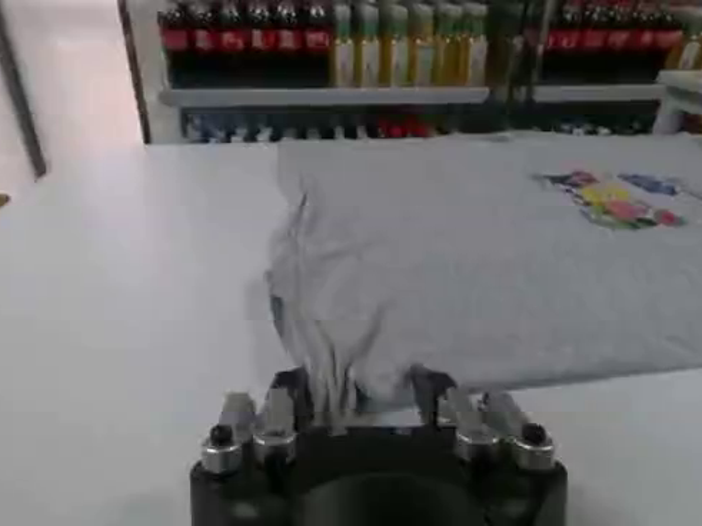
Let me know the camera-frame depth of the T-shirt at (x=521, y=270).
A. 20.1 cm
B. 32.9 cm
B
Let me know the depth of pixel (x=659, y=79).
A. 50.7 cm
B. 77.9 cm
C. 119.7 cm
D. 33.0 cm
C
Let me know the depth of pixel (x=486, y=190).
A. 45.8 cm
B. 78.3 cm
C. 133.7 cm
A
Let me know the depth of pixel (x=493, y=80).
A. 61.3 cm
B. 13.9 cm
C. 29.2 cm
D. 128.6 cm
D
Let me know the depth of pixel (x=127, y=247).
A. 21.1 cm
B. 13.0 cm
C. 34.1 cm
C
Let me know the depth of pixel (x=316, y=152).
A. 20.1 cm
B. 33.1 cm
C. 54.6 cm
C
